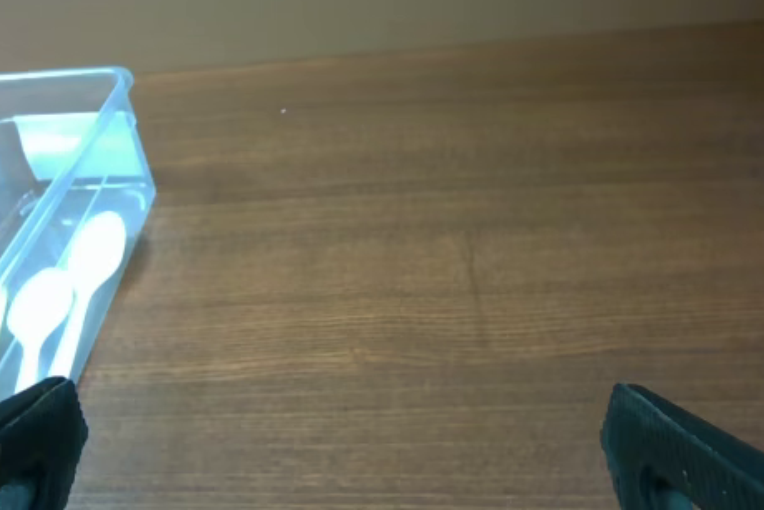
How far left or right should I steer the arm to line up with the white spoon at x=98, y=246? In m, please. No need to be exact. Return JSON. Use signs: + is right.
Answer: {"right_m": -0.16}
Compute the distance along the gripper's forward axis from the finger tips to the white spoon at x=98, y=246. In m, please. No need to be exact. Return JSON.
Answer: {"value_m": 0.24}
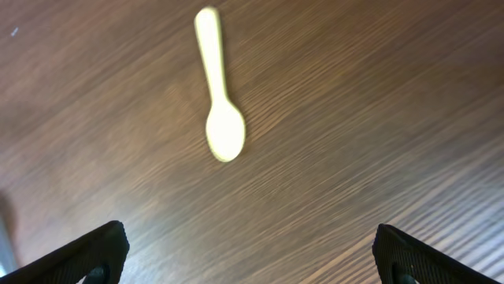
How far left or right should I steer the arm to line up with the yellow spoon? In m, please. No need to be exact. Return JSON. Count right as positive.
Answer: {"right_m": -0.02}
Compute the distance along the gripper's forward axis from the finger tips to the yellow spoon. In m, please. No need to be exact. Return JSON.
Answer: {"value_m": 0.15}
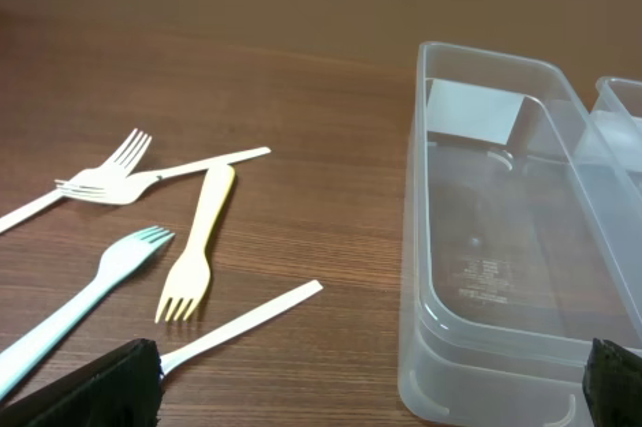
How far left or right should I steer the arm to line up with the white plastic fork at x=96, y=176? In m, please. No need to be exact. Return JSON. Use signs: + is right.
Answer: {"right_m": -0.21}
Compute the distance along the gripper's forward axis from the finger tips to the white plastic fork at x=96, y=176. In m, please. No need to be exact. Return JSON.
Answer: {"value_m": 0.24}
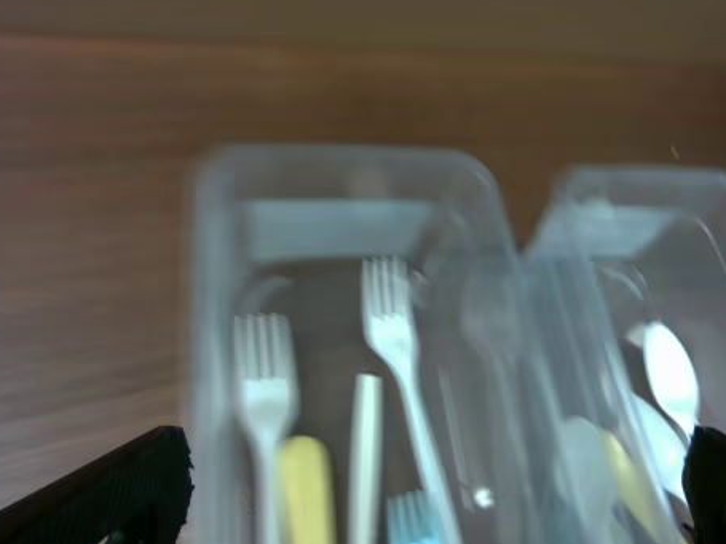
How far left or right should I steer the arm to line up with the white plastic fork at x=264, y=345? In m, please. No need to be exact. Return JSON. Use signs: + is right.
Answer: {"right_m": -0.09}
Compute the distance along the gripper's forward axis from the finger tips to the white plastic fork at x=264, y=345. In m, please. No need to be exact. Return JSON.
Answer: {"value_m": 0.16}
